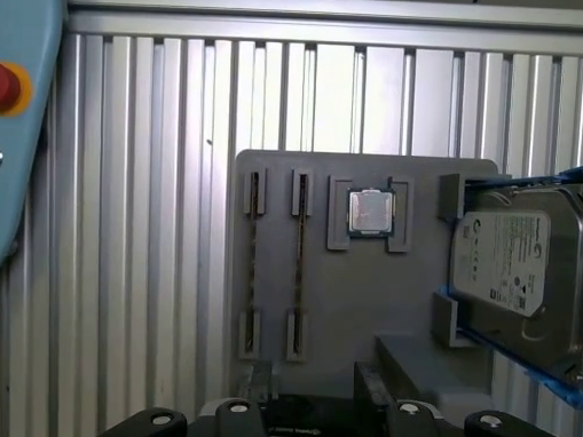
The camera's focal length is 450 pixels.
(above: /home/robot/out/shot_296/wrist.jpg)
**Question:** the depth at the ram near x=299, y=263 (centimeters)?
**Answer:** Roughly 35.1 cm

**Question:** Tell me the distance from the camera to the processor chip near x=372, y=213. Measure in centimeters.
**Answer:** Roughly 34.6 cm

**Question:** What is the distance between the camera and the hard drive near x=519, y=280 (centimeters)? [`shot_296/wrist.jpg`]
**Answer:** Roughly 26.3 cm

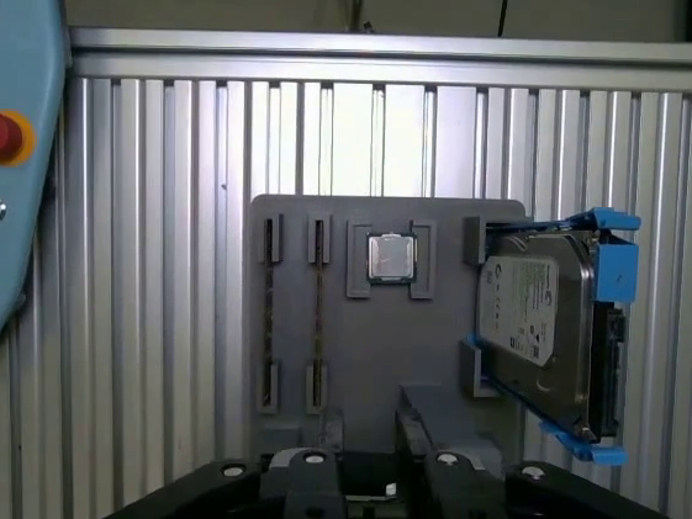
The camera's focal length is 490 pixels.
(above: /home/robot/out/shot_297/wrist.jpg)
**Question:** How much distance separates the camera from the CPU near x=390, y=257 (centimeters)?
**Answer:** Roughly 35.7 cm

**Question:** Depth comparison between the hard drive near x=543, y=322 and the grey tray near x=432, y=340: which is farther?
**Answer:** The grey tray

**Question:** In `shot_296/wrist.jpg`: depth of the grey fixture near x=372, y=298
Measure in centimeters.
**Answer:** Roughly 35.8 cm

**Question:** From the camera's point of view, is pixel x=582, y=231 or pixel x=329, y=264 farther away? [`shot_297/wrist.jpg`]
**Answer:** Pixel x=329, y=264

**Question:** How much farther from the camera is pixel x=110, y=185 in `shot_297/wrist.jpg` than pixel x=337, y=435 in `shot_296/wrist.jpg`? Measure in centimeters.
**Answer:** 7.7 cm

